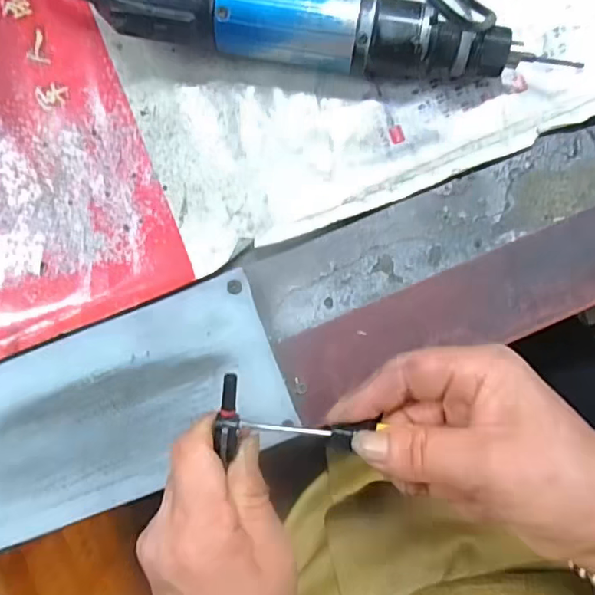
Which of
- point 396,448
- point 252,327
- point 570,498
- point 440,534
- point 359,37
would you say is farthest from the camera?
point 440,534

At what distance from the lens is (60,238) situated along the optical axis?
0.30 metres

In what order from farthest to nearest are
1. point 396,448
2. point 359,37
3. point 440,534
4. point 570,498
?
point 440,534, point 359,37, point 396,448, point 570,498

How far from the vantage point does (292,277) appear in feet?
0.98

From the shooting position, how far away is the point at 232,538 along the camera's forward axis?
23.5 cm

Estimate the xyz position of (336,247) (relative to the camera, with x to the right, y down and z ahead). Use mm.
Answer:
(21, -28, 299)

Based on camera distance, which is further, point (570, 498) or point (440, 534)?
point (440, 534)

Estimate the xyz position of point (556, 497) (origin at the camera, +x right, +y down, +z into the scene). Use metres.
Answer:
(0.095, 0.073, 0.202)

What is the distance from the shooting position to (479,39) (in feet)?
0.86

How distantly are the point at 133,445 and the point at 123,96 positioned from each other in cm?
19.0

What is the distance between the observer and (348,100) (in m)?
0.30

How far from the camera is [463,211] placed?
296 mm

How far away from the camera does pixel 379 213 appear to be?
29.6 cm

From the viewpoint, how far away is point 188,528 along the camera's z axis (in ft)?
0.76

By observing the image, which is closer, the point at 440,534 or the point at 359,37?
the point at 359,37

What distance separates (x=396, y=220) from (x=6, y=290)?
0.22m

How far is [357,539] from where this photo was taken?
0.33 meters

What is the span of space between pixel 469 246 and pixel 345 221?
0.226 feet

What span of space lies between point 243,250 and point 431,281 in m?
0.10

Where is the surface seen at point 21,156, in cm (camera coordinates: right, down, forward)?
(-15.4, -7.8, 30.4)

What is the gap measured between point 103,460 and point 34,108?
0.646 ft

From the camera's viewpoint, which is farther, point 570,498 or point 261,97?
point 261,97

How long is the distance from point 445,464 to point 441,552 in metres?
0.13
